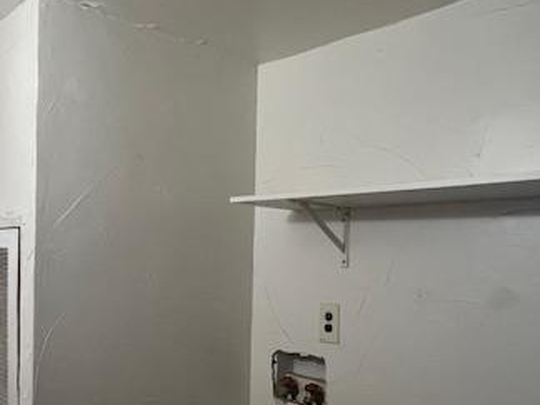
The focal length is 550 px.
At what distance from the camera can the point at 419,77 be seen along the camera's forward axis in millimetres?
1819

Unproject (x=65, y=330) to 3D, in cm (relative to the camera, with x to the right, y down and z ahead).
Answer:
(-62, 39, 159)

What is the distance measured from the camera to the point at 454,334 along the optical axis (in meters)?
1.64

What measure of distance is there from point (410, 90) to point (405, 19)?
0.23 m

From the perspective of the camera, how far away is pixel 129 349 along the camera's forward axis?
1745mm

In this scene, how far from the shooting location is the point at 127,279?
1764mm

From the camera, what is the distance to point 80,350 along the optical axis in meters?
1.62

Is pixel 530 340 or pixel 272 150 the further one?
pixel 272 150

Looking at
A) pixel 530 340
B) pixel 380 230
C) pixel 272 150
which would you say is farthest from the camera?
pixel 272 150

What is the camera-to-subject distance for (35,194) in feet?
5.15

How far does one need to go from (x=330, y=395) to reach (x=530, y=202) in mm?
898

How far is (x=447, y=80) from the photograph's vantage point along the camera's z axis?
1755 millimetres

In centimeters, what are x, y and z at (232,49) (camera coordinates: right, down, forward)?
(-14, -55, 211)

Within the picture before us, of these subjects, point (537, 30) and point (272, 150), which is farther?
point (272, 150)

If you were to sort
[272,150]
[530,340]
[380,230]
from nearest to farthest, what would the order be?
[530,340]
[380,230]
[272,150]

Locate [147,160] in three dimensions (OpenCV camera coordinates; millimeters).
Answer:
(-415, -135, 1865)

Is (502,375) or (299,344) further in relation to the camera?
(299,344)

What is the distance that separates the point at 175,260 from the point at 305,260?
1.56 ft

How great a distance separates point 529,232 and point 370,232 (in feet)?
1.59

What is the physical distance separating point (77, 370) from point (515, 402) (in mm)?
1264

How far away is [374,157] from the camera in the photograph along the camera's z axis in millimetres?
1893

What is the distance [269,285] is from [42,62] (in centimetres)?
111

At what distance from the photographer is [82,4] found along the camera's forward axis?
171 cm
